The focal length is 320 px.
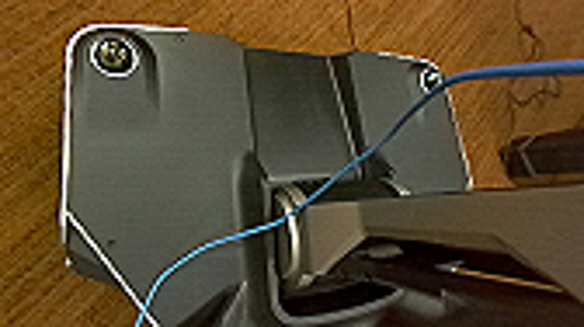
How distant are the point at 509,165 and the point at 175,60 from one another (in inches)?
45.01

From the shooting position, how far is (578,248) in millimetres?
137

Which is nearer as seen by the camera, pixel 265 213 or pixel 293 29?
pixel 265 213

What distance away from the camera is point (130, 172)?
1.252 ft

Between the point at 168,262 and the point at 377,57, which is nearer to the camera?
the point at 168,262

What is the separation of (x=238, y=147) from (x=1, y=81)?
1.659ft

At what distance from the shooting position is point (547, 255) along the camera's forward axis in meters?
0.147

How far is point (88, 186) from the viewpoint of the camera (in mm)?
364

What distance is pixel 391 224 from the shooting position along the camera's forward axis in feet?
0.839

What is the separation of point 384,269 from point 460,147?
0.429 metres

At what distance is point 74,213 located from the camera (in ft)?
1.156

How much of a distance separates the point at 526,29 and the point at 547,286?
145.1cm

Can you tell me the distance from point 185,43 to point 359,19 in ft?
2.085

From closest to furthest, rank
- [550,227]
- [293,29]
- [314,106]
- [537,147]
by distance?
1. [550,227]
2. [314,106]
3. [293,29]
4. [537,147]

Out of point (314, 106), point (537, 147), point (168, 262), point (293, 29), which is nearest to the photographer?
point (168, 262)

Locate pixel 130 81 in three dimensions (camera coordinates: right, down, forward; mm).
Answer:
(-205, -104, 400)

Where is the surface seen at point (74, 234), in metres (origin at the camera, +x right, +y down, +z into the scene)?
(-0.242, 0.079, 0.351)

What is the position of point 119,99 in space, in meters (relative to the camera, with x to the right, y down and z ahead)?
(-0.214, -0.081, 0.393)

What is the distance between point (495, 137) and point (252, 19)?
2.956 feet

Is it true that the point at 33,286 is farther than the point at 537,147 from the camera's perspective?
No

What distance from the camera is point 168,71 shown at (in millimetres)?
423

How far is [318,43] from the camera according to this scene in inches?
33.97

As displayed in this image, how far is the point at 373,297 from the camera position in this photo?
437 millimetres
